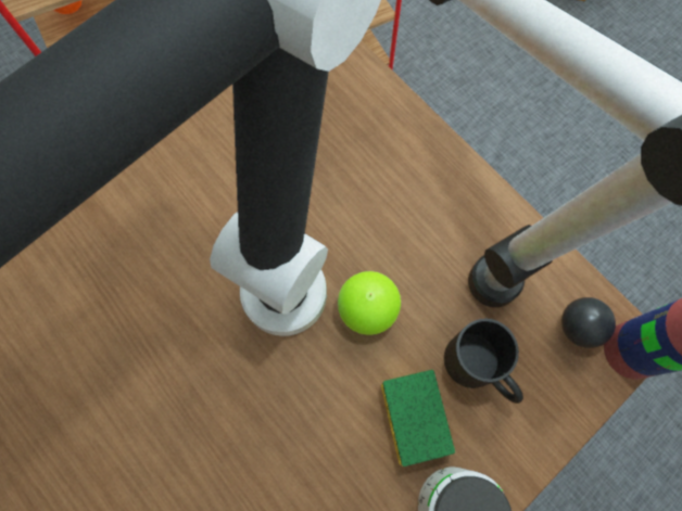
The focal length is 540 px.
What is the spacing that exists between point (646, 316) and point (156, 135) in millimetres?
585

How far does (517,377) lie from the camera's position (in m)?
0.698

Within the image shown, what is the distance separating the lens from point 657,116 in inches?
13.06

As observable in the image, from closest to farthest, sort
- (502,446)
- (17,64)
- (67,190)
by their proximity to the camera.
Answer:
(67,190) < (502,446) < (17,64)

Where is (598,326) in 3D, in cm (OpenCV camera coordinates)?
(32.2, 8.8, 65.3)

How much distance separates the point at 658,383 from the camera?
161.1 cm

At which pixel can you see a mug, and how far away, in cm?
(484, 357), 70.3 cm

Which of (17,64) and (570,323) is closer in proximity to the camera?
(570,323)

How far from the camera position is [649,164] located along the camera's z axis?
332 mm

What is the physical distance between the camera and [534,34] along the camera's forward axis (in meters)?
0.439

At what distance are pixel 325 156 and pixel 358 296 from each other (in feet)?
0.813

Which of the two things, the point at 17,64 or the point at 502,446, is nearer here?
the point at 502,446

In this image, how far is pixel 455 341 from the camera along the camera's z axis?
64.1 centimetres

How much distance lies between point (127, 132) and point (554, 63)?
1.072ft

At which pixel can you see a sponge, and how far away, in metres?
(417, 418), 0.647 metres

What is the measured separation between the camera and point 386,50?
2009 millimetres

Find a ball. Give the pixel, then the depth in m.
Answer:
(588, 322), 0.656 m

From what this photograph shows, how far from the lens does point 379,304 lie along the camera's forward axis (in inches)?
25.86

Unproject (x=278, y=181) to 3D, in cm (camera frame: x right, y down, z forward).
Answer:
(-4.8, -5.7, 42.3)

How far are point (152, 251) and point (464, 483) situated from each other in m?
0.498
